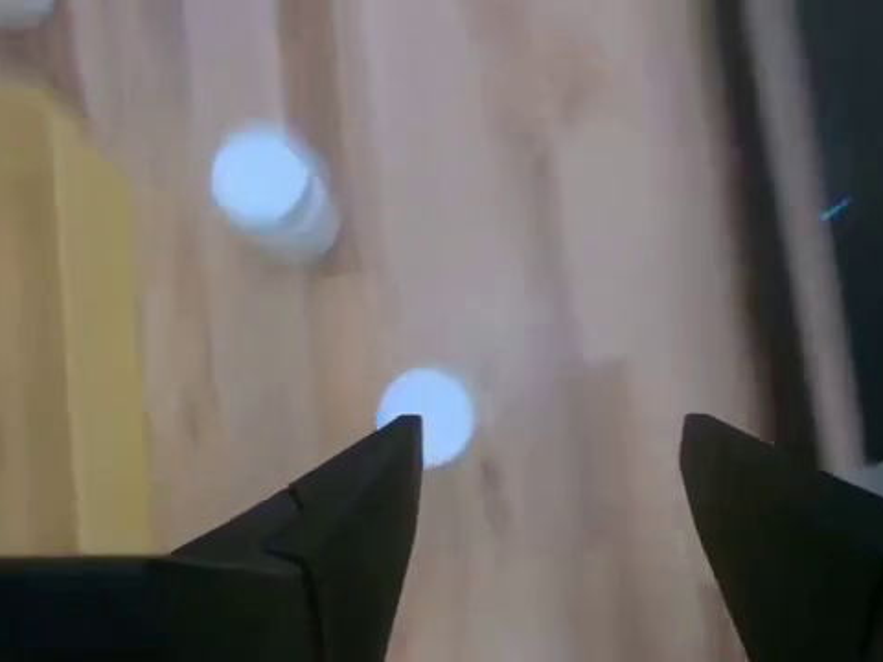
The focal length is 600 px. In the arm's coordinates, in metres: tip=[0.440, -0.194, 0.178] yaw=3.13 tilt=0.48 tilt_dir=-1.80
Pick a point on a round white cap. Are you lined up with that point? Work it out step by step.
Round white cap: at (427, 394)
Going straight down, the gripper lands at: (477, 415)
Offset right in the image ≈ -0.024 m
Offset up in the image ≈ 0.009 m
Image right, in the arm's axes = (cos(yaw), sin(yaw)) = (cos(3.13), sin(3.13)) = (-1.000, 0.012)
Image up, in the arm's axes = (-sin(yaw), cos(yaw)) = (-0.012, -1.000)
Move = offset right × image right + offset up × image up = -0.024 × (-1.000, 0.012) + 0.009 × (-0.012, -1.000) = (0.024, -0.009) m
Goal = tip + move = (0.440, -0.194) + (0.024, -0.009) = (0.464, -0.203) m
Length of the move = √(0.024² + (-0.009)²) = 0.026 m
Lined up (within 0.02 m)? 0.026 ≥ 0.02, so no
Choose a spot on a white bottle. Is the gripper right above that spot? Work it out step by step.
White bottle: at (271, 194)
Going straight down, the gripper lands at: (477, 415)
Offset right in the image ≈ -0.084 m
Offset up in the image ≈ 0.084 m
Image right, in the arm's axes = (cos(yaw), sin(yaw)) = (cos(3.13), sin(3.13)) = (-1.000, 0.012)
Image up, in the arm's axes = (-sin(yaw), cos(yaw)) = (-0.012, -1.000)
Move = offset right × image right + offset up × image up = -0.084 × (-1.000, 0.012) + 0.084 × (-0.012, -1.000) = (0.083, -0.085) m
Goal = tip + move = (0.440, -0.194) + (0.083, -0.085) = (0.523, -0.279) m
Length of the move = √(0.083² + (-0.085)²) = 0.119 m
Lined up (within 0.02 m)? 0.119 ≥ 0.02, so no
